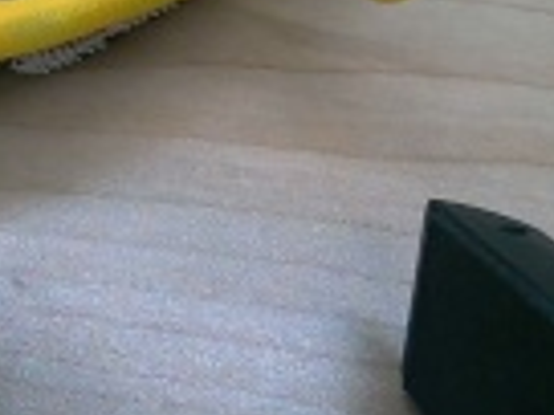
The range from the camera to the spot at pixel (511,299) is 0.082 m.
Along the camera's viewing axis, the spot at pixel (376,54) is 0.139 m out.
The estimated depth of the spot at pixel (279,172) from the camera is 0.125 m.
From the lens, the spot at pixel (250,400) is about 0.108 m away.
